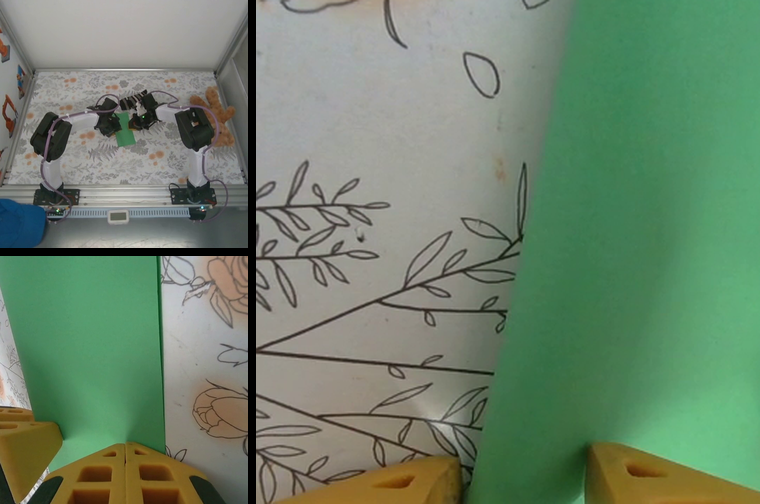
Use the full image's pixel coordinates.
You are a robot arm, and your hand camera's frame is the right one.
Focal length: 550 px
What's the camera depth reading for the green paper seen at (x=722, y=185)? 8.4 centimeters
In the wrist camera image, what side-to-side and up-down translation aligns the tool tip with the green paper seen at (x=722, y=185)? right: 3.1 centimeters; up: 4.7 centimeters
